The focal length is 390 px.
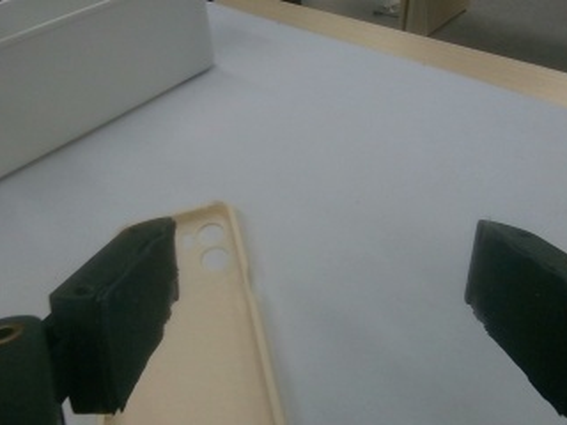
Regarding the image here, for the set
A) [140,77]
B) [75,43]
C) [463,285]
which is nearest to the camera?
[463,285]

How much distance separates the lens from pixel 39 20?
40.3 centimetres

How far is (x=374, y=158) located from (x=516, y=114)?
0.13m

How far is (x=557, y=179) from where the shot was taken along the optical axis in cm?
25.4

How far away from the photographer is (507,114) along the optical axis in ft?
1.01

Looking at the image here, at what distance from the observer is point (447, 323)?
197 millimetres

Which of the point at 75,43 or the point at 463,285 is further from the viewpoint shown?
the point at 75,43

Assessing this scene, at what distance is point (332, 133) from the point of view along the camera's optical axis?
12.36 inches

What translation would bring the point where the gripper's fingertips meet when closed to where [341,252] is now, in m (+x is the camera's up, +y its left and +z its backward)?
(-0.018, -0.025, -0.122)

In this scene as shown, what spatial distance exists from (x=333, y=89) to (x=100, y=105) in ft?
0.69

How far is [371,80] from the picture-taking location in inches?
14.22

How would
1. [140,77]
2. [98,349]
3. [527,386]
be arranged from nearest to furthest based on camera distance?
1. [98,349]
2. [527,386]
3. [140,77]

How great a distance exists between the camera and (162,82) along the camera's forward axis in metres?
0.37

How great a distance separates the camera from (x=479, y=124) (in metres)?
0.30

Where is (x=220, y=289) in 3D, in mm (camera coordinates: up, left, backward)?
(-45, 37, -225)

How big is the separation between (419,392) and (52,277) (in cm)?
22.4

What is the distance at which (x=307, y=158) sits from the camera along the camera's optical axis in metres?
0.30

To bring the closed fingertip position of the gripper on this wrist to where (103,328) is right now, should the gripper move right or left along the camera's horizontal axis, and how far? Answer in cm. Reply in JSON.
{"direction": "left", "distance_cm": 4.0}

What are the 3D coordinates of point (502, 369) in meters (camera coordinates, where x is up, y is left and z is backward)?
(-0.073, -0.102, -0.178)

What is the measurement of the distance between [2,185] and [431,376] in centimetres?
34.1

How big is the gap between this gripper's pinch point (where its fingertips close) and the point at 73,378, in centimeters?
6.9

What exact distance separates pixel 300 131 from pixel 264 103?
0.06 meters

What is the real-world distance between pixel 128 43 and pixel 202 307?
0.802ft

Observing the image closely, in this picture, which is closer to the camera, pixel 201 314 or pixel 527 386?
pixel 527 386

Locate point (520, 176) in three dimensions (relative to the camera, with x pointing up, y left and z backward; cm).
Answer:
(2.5, -16.1, -25.9)

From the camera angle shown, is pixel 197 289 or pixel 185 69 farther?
pixel 185 69

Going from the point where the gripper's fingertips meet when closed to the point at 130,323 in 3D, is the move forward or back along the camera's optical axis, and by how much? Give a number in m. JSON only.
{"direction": "back", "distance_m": 0.039}
